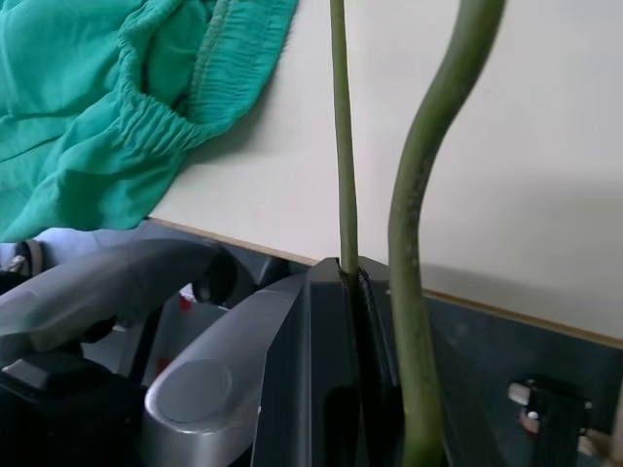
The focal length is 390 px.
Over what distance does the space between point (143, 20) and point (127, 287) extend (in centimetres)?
37.5

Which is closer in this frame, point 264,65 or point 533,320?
point 533,320

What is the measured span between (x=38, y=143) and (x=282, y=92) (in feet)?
0.457

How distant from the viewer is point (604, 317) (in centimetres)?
10.4

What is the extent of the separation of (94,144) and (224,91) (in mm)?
56

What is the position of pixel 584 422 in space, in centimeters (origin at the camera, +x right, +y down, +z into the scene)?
(47.6, 32.6, 65.1)

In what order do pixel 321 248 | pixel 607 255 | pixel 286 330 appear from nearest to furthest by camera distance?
pixel 286 330
pixel 607 255
pixel 321 248

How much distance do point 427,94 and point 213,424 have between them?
0.270m

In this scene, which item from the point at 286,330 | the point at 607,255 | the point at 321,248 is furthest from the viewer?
the point at 321,248

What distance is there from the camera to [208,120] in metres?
0.157

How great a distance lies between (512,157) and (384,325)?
8.2 cm

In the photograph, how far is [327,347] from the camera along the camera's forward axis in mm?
62

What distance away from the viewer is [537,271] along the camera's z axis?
11.1 centimetres

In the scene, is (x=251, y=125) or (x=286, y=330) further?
(x=251, y=125)

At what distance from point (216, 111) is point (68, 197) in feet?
0.254

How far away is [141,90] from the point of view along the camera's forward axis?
6.05 inches

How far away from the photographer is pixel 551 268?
10.9cm

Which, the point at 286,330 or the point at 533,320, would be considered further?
the point at 533,320

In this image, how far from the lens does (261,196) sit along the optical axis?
15.6 centimetres

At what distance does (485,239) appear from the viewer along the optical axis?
116mm

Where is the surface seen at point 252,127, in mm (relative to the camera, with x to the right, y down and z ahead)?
(-23, -44, 159)

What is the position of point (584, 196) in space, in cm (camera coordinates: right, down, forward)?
(7.9, -1.1, 10.8)

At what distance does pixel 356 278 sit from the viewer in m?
0.083
